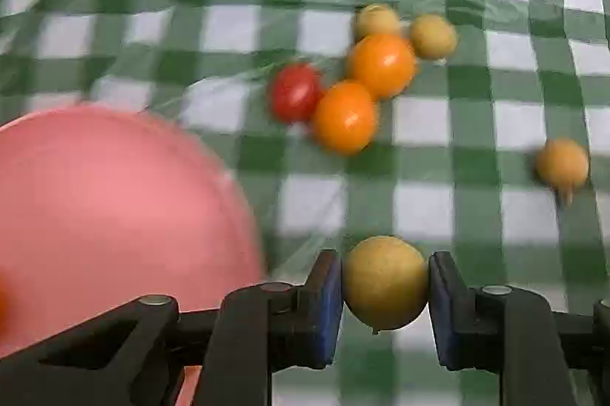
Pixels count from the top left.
Q1. Suppose you trimmed away the right half of the picture. Would most of the pink plate located at column 91, row 209 remain?
A1. yes

Q2. Calling sorted(objects, key=lambda o: o.y) on pixel coordinates with y pointing down, which is last, the yellow fruit located at column 384, row 278 or the red tomato located at column 293, row 95?
A2. the yellow fruit

Q3. In a camera coordinate system whose z axis points into the scene, would the red tomato located at column 293, row 95 sit at a higher z than the yellow fruit located at column 384, row 278?
A3. yes

